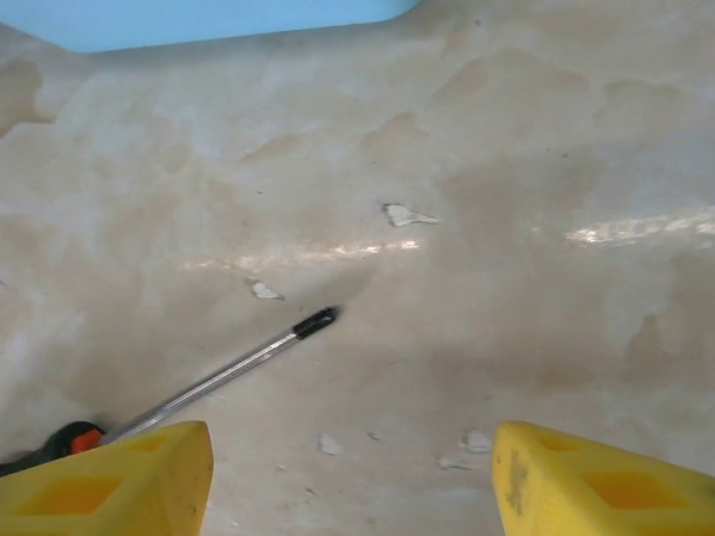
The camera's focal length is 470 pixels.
- Of point (690,197) and the shaft near (230,371), which one is farther from the camera?
= shaft near (230,371)
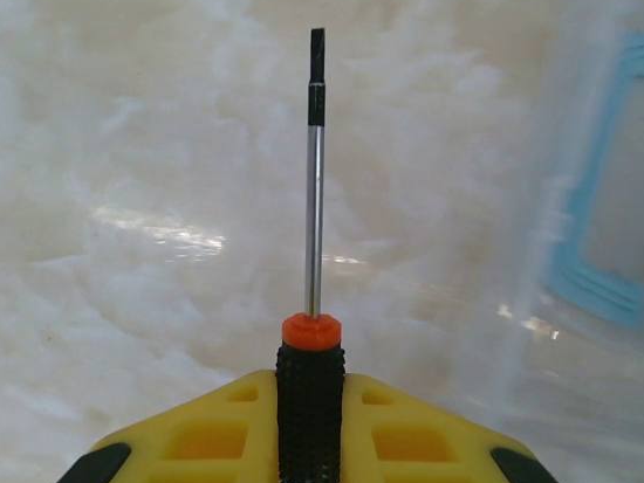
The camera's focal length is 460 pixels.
- Of point (93,83) and the tool case near (595,274), which one is farther from the camera?
= tool case near (595,274)
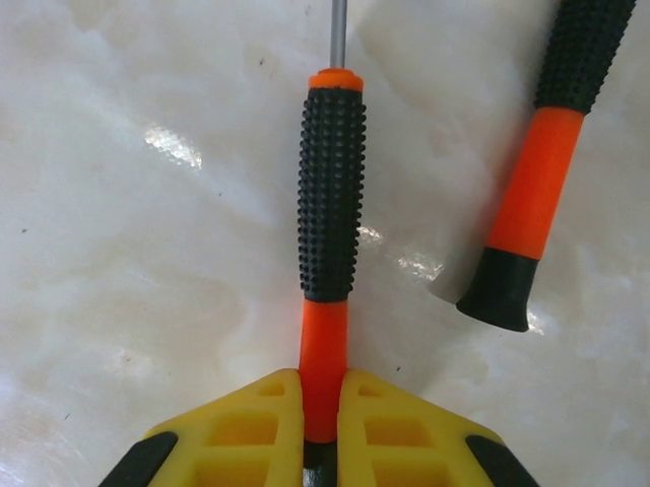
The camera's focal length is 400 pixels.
- Of point (556,388) and the screwdriver near (330,203), which one is farther from the camera?
= point (556,388)
